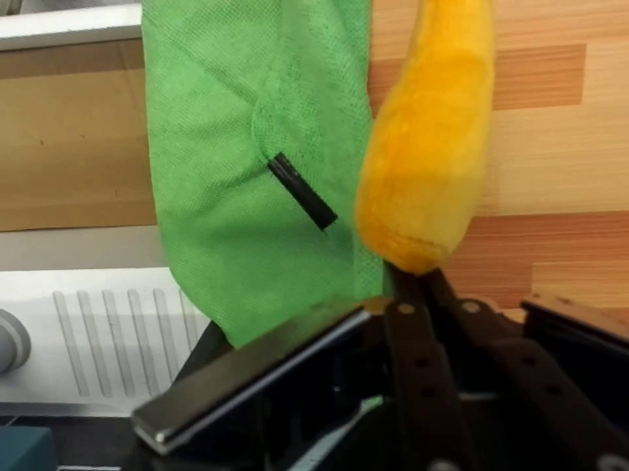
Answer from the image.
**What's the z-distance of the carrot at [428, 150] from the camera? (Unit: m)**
In camera coordinates, the carrot at [428, 150] has a depth of 0.147 meters.

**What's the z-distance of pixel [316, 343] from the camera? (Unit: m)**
In camera coordinates, pixel [316, 343] has a depth of 0.110 meters.

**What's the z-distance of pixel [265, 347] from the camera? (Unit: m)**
In camera coordinates, pixel [265, 347] has a depth of 0.110 meters.

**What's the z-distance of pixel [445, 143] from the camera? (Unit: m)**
In camera coordinates, pixel [445, 143] has a depth of 0.147 meters.

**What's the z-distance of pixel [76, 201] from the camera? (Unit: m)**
In camera coordinates, pixel [76, 201] has a depth of 0.440 meters.

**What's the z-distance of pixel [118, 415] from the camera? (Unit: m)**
In camera coordinates, pixel [118, 415] has a depth of 0.388 meters.

